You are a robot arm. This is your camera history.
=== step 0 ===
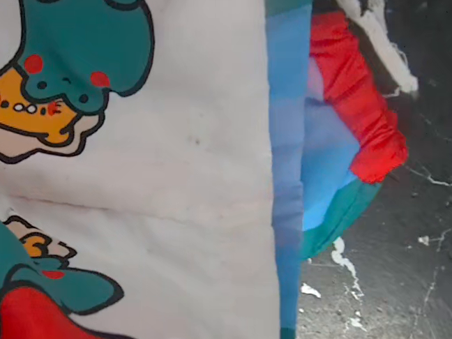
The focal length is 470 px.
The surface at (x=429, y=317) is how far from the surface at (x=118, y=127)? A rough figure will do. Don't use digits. Eighteen centimetres.
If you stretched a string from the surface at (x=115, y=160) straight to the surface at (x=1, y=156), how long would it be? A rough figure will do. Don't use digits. Seven centimetres.
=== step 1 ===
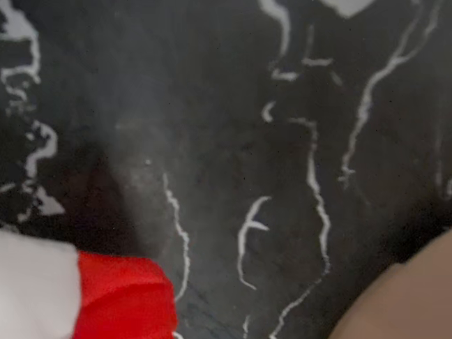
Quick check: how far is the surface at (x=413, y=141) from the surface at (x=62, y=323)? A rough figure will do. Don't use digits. Nine centimetres.
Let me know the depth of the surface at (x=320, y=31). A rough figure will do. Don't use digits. Nine centimetres.
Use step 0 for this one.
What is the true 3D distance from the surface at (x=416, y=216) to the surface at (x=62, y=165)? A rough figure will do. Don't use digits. Eighteen centimetres.
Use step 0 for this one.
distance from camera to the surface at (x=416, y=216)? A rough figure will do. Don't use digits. Twenty-six centimetres.
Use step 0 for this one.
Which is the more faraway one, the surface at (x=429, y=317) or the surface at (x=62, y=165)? The surface at (x=429, y=317).
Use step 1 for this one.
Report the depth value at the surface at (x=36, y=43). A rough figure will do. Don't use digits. Seven centimetres.
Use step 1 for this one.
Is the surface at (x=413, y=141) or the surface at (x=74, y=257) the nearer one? The surface at (x=74, y=257).
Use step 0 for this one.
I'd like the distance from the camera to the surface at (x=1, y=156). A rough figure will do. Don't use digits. Twenty-three centimetres.
